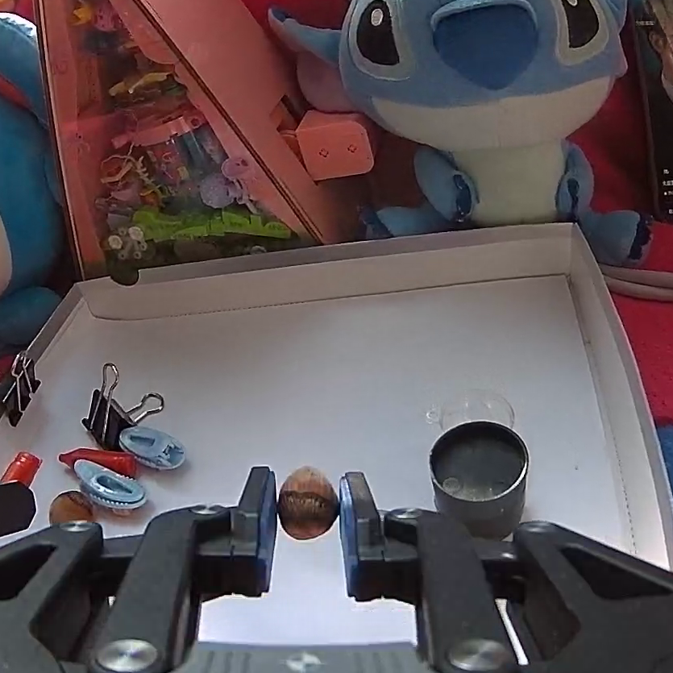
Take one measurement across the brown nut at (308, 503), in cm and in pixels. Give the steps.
Real size ≈ 1.7 cm
Edge pixels: (308, 467), (308, 539)
Apparent size = 539 - 467 = 72 px
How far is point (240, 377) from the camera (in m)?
0.302
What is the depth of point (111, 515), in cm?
24.9
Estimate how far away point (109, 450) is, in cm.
27.4
